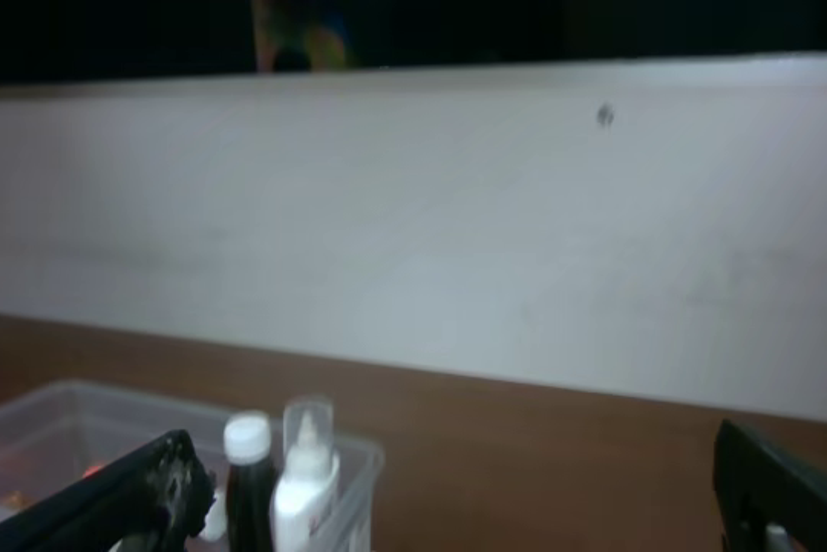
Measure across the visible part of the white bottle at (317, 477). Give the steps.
Actual size ≈ 3.5 cm
Edges: (282, 473), (337, 480)
Apparent size = √((337 − 282)² + (480 − 473)²) = 55 px
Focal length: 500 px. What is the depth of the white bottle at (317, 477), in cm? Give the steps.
Distance = focal length × actual size / apparent size = 500 × 3.5 / 55 = 31.8 cm
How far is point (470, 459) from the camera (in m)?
0.499
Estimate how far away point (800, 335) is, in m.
0.559
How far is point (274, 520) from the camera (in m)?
0.301
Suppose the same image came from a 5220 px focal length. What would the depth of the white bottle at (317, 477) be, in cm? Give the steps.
Distance = focal length × actual size / apparent size = 5220 × 3.5 / 55 = 332.2 cm
